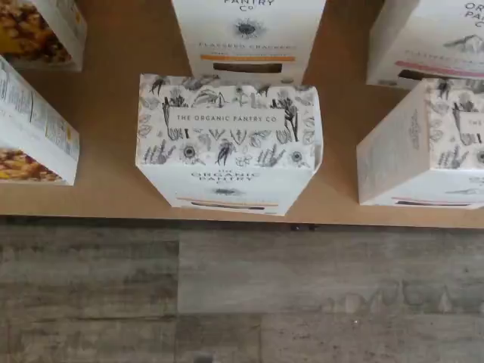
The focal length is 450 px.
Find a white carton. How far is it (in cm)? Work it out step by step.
Pixel: (221, 147)
Edge pixels: (138, 137), (321, 153)
Size in the image = √((321 − 138)² + (153 − 137)²) = 184 px
True size ≈ 12.3 cm
Distance from the camera = focal length × true size ÷ size in the image = 450 × 12.3 ÷ 184 = 30.1 cm
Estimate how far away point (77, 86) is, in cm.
50.0
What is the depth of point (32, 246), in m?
0.538
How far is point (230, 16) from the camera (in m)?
0.379
